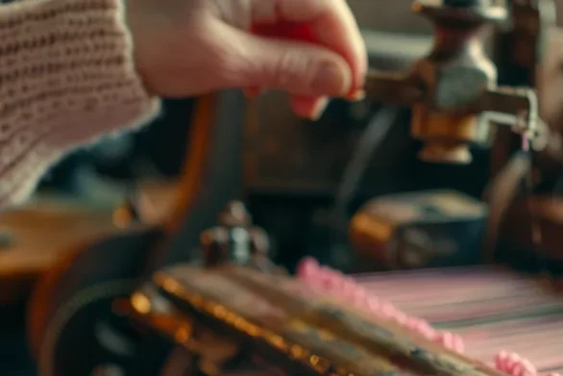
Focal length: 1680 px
Guess how far the rusty metal part at pixel <420, 230> is from the lens.
1. 0.834 metres
2. 0.393 metres
1. 0.834 metres
